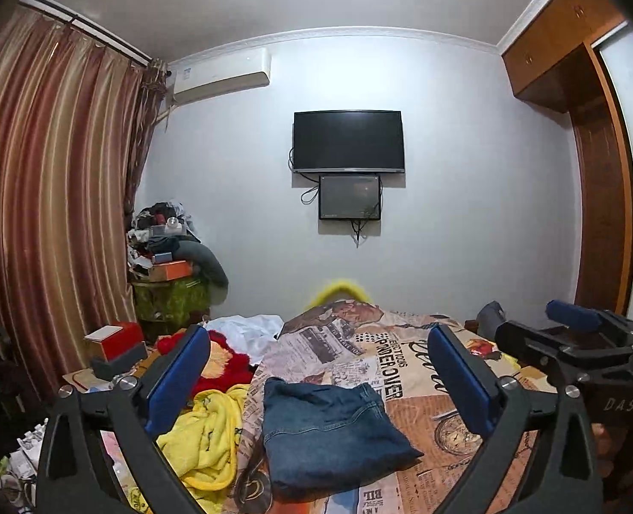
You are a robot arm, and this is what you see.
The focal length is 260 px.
foreground pick, the bed at pixel (421, 409) vs the red plush at pixel (224, 362)	bed
foreground pick, the crumpled yellow cloth at pixel (207, 439) vs the point at (442, 58)	crumpled yellow cloth at pixel (207, 439)
the point at (264, 249) camera distance (feet)	6.1
the point at (126, 141) depth from viewpoint (feet)	5.1
the point at (403, 211) camera distance (feet)	5.6
Euclidean distance the bed at pixel (421, 409) to the crumpled yellow cloth at pixel (207, 439) (feet)	1.5
line length the point at (442, 58) to the red plush at pixel (224, 362) (feet)	8.0
distance camera to the point at (245, 70) (feet)	5.1
